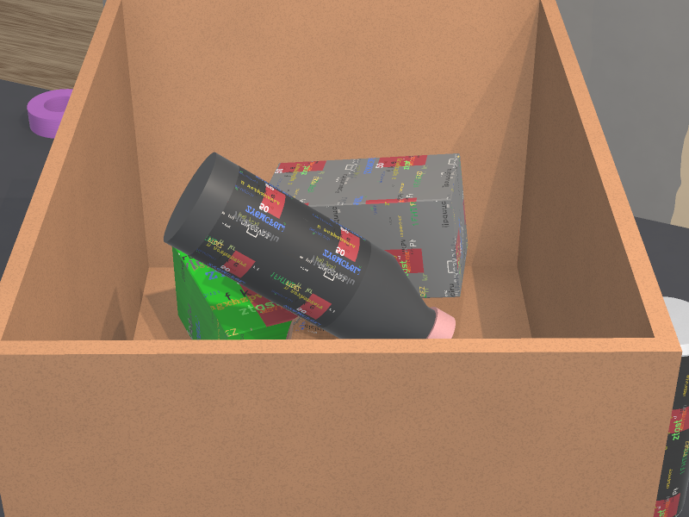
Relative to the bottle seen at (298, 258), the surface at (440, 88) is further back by 7.4 in.
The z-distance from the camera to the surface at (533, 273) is 36.0 in.
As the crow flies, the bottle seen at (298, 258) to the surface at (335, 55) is 8.8 in.
